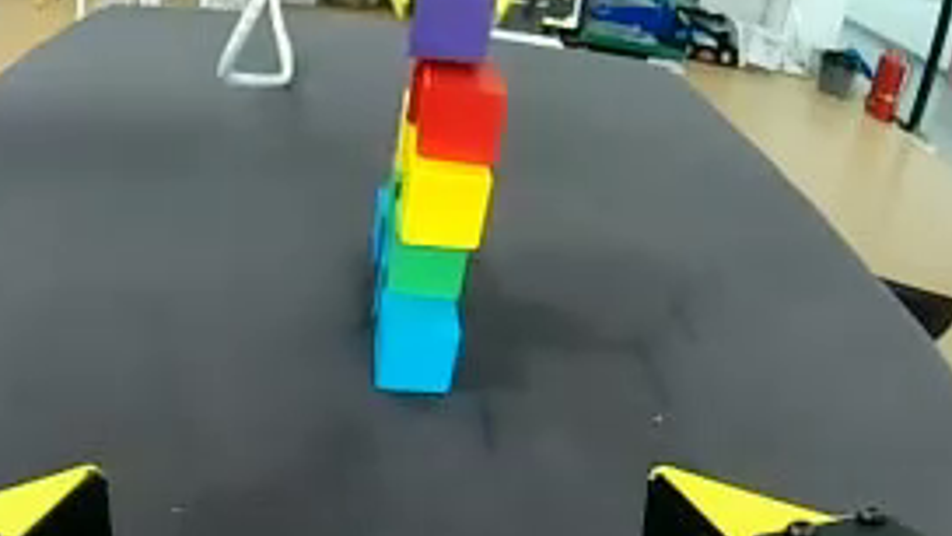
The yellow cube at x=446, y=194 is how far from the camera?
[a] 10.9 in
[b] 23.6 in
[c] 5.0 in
[a]

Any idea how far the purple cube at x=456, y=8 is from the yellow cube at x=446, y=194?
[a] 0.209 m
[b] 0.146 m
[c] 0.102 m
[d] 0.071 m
[d]

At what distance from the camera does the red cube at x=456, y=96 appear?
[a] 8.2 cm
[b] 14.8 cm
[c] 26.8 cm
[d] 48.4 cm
[c]

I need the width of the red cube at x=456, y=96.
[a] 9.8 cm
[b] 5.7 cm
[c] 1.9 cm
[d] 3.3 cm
[d]

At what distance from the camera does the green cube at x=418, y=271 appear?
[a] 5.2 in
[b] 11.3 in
[b]

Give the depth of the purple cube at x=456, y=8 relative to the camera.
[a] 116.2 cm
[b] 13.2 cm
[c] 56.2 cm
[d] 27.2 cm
[d]

